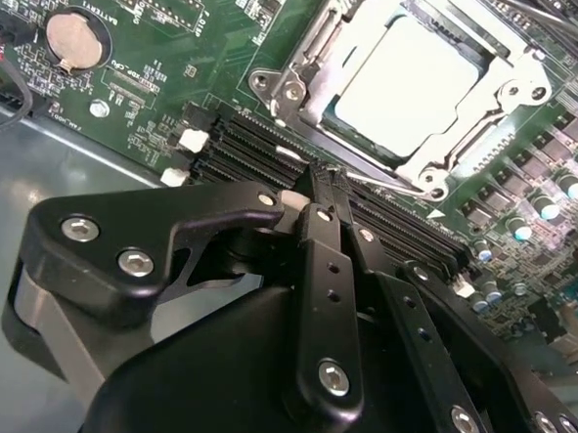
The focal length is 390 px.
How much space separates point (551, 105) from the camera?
0.498 feet

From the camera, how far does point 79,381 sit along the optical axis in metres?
0.066

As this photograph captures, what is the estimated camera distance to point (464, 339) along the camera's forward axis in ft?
0.323

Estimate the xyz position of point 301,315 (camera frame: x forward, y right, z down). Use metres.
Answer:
(0.074, 0.002, 0.019)

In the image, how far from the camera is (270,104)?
15.3cm

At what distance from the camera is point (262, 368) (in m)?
0.067

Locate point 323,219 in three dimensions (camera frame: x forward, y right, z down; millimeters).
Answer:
(119, 10, 1)

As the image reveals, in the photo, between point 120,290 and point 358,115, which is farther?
point 358,115

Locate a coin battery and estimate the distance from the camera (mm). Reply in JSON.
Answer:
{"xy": [76, 38], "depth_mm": 140}

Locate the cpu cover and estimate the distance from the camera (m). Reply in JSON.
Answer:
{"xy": [310, 70], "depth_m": 0.144}

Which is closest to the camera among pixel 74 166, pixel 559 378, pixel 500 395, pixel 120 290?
pixel 120 290

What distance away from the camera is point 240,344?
0.069 metres

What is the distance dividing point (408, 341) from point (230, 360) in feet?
0.120

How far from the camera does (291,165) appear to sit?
17.3 centimetres

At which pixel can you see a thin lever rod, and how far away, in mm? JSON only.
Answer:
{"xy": [384, 184], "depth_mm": 176}

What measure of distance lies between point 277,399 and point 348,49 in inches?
4.66

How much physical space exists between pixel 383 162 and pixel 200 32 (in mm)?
89

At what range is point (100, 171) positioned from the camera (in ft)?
0.542

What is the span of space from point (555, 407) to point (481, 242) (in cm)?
11.9

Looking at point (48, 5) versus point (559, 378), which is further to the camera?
point (559, 378)
